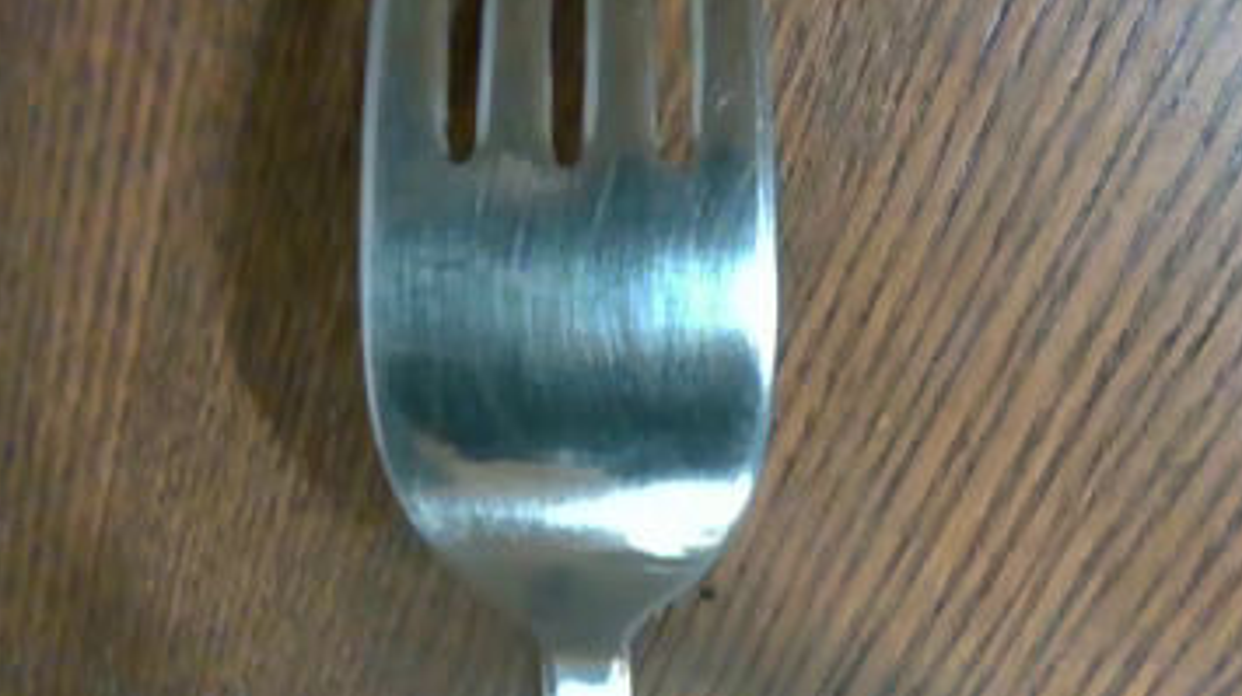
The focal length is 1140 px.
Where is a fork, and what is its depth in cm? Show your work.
Pixel: (565, 281)
Opposite edges: (407, 510), (743, 510)
Apparent size = 743 − 407 = 336 px
True size ≈ 2.4 cm
Distance = focal length × true size / apparent size = 1140 × 2.4 / 336 = 8.1 cm
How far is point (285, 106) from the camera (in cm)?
8.2
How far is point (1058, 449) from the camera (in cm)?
9.5
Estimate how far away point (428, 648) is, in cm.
10.3
